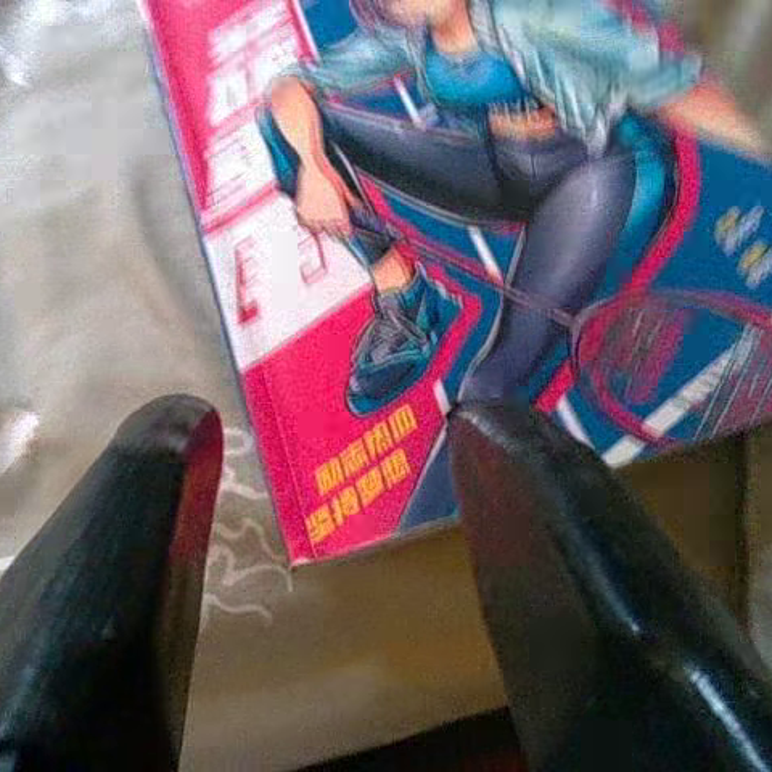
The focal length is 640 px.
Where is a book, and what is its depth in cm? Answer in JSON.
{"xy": [460, 200], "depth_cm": 17.2}
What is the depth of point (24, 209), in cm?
21.0
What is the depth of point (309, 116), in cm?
19.4
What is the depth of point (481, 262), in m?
0.164
